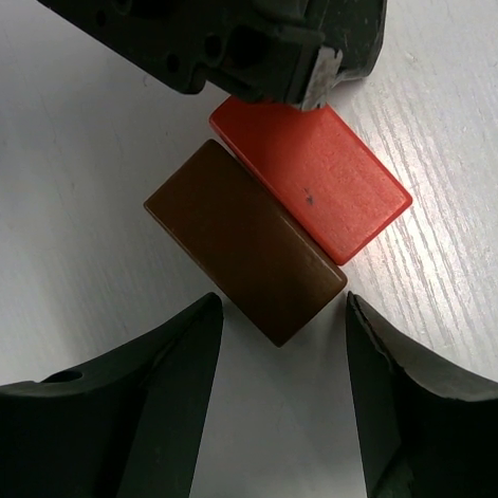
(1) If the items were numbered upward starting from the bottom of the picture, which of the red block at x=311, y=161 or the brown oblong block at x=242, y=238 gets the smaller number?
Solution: the brown oblong block
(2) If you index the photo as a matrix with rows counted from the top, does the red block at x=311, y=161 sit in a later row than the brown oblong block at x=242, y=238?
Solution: no
